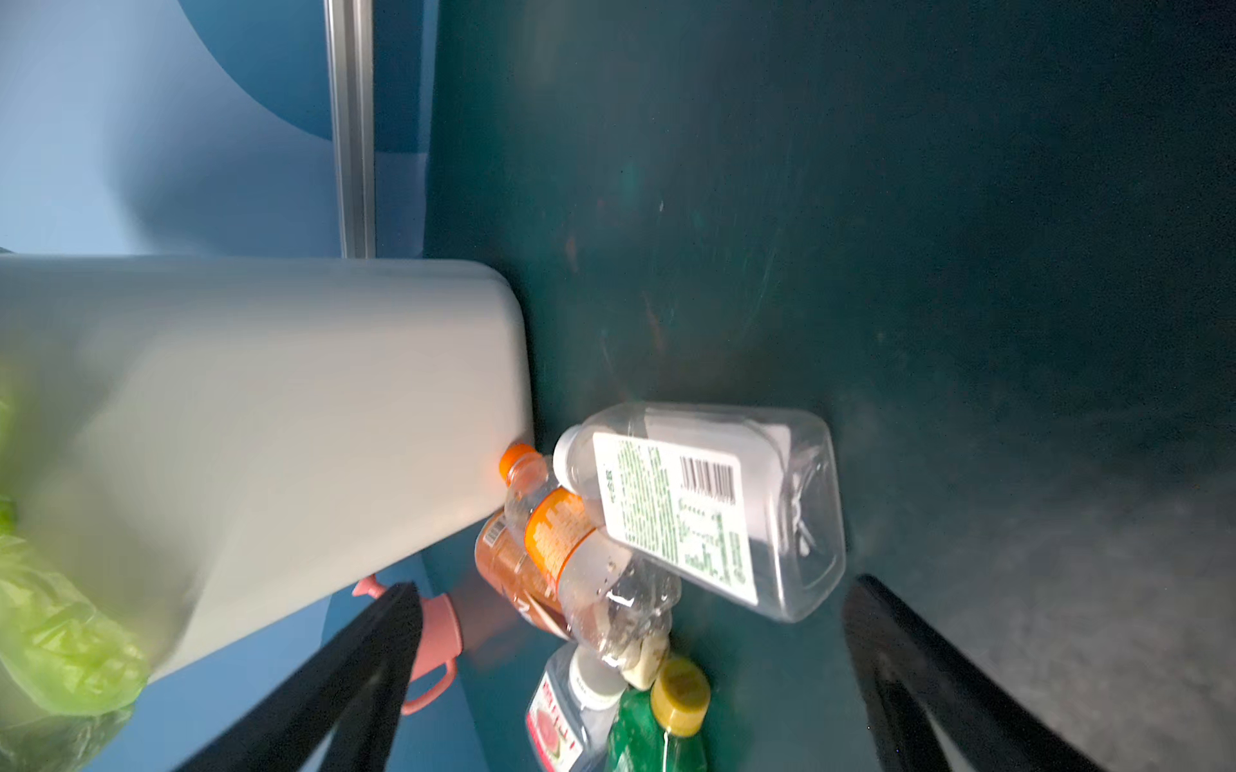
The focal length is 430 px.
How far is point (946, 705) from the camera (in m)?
0.065
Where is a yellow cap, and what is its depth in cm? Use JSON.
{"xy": [680, 689], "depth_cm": 23.7}
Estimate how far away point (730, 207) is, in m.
0.185
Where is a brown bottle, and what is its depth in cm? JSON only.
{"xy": [504, 564], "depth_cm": 31.2}
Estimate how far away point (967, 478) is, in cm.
13.3
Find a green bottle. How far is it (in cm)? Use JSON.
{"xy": [654, 735], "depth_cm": 24.6}
